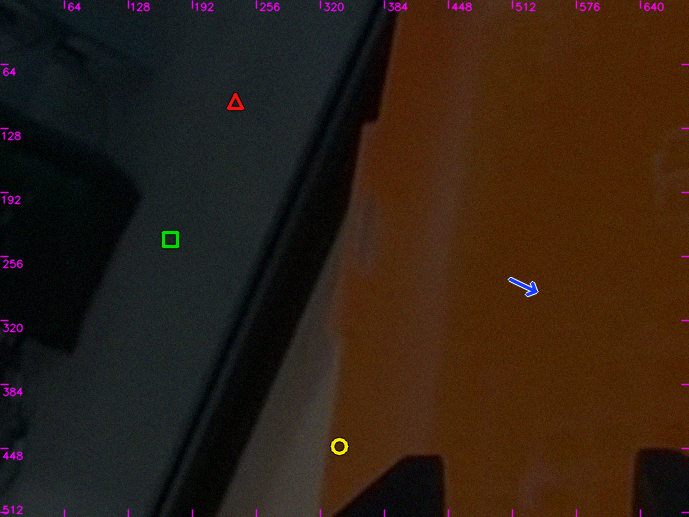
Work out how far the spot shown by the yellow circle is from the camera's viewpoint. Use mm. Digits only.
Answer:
320
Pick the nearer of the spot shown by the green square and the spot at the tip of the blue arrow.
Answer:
spot at the tip of the blue arrow
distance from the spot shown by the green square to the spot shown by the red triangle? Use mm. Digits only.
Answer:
356
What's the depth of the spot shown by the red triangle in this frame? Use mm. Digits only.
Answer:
2662
